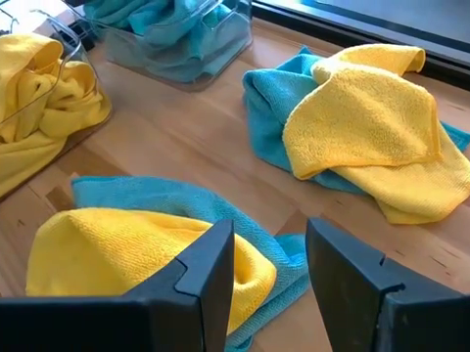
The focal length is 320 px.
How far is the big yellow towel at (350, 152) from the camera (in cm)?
29.9
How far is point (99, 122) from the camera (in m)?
0.418
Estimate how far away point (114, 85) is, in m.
0.482
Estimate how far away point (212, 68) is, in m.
0.448
